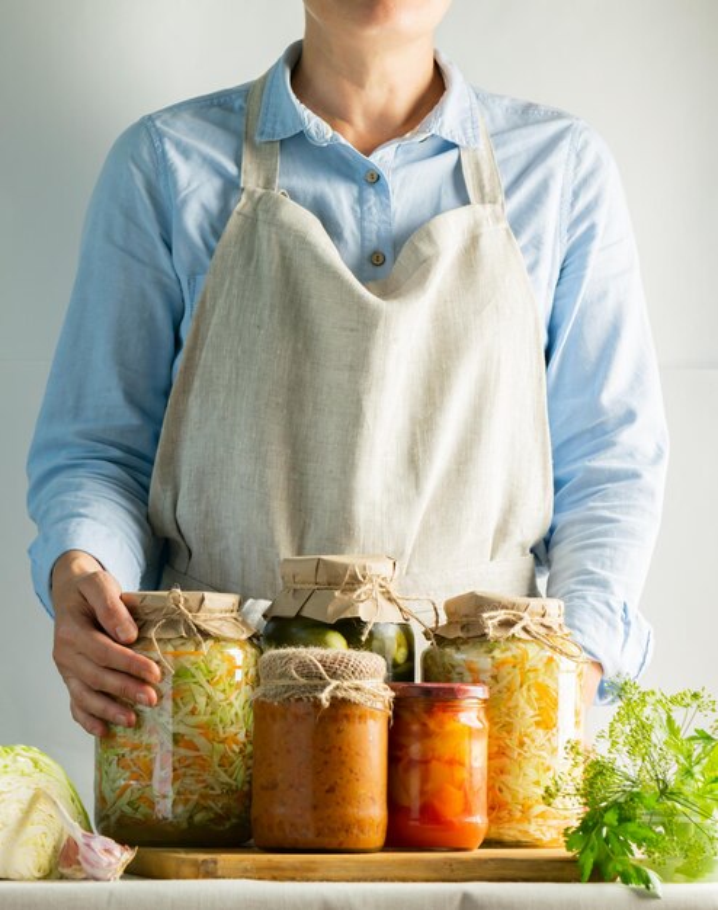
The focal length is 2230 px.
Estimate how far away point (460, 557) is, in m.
2.05
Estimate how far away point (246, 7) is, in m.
2.50
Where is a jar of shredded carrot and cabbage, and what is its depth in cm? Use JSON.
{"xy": [518, 702], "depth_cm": 164.2}
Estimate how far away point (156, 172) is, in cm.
219.3
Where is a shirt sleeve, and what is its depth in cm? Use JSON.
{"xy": [603, 422], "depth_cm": 218.0}
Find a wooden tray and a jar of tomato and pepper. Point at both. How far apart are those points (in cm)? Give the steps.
Wooden tray: at (358, 865), depth ≈ 153.0 cm
Jar of tomato and pepper: at (438, 766), depth ≈ 157.4 cm
Difference across the image ≈ 8.4 cm
Depth difference = 157.4 − 153.0 = 4.4 cm
Distance = √(difference across the image² + depth difference²) = √(8.4² + 4.4²) = 9.5 cm
